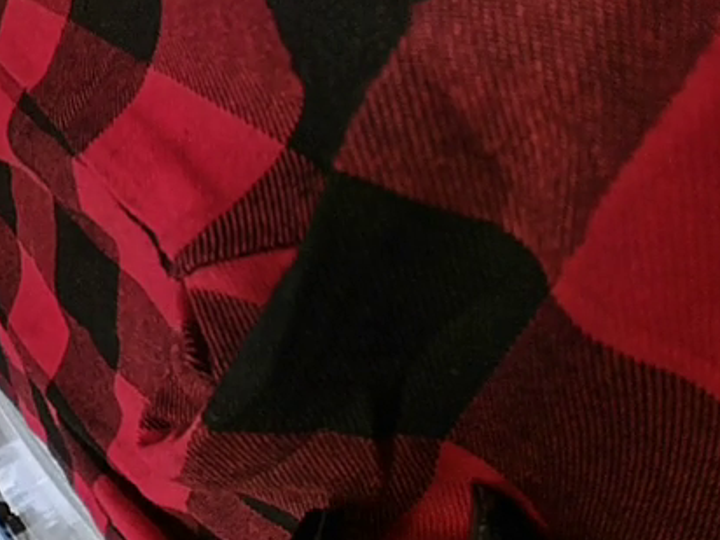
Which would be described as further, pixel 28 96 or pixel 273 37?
pixel 28 96

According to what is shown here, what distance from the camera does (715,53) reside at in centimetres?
4.3

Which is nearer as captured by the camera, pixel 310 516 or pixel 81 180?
pixel 310 516

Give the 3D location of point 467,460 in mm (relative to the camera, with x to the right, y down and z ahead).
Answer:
(15, 28, 84)

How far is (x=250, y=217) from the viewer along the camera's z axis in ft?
0.292

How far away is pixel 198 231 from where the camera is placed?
0.312 ft

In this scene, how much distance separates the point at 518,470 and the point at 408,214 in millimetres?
39

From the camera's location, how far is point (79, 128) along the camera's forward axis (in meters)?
0.121

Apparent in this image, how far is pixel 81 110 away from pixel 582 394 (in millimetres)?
114

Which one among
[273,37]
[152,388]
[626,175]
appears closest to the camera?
[626,175]

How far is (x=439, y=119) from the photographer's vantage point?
0.062 meters

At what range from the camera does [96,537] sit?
35.5 centimetres

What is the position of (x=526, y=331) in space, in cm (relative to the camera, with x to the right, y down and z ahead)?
(1.9, 0.7, 6.9)

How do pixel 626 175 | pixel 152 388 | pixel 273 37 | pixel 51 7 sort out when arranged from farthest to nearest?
pixel 152 388 > pixel 51 7 > pixel 273 37 > pixel 626 175

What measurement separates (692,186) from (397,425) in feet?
0.182

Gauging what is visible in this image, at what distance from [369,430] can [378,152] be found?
4.4cm

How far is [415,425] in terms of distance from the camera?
0.086m

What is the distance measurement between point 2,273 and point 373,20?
227 millimetres

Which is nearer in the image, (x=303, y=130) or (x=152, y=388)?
(x=303, y=130)

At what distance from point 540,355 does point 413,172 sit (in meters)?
0.026

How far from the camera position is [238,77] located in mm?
86

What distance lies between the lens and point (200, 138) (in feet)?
0.313

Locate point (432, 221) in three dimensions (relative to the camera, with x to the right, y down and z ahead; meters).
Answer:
(0.008, -0.006, 0.068)
